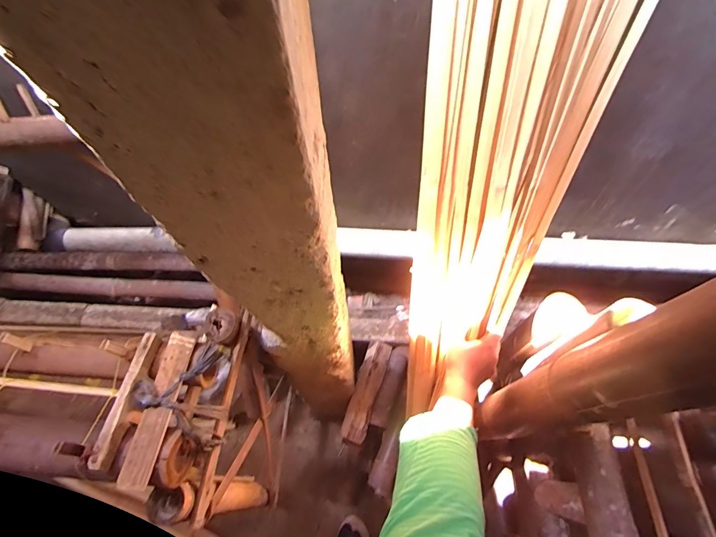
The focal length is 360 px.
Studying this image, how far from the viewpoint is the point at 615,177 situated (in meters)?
1.163

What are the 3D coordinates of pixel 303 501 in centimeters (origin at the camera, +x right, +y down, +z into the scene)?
(-18.5, 79.6, 124.7)

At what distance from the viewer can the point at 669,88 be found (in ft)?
2.913

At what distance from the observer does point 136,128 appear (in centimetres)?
25.7

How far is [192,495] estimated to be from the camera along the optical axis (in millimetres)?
539

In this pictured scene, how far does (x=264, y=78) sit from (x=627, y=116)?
43.41 inches

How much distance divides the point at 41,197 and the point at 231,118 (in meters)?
1.639

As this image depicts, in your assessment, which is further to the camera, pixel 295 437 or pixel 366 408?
pixel 295 437

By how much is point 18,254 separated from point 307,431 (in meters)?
1.227

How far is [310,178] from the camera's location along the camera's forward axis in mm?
288

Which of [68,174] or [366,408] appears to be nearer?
[366,408]

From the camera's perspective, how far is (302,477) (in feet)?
4.216

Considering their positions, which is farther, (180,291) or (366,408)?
(180,291)

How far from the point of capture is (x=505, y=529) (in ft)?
3.321

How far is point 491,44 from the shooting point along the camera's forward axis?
550mm

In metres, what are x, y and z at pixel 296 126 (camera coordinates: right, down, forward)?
(-0.041, -0.094, 0.240)

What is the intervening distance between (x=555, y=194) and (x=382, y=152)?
580 millimetres

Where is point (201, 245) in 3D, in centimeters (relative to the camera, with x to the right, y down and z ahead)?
(-17.2, -2.5, 40.2)

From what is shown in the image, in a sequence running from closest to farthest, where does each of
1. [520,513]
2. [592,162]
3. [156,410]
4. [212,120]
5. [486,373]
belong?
[212,120]
[156,410]
[486,373]
[520,513]
[592,162]

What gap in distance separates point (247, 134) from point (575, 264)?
148.4cm

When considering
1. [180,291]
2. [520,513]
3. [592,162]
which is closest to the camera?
[520,513]

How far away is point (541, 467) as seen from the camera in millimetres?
796

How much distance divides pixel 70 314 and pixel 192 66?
1.361 m
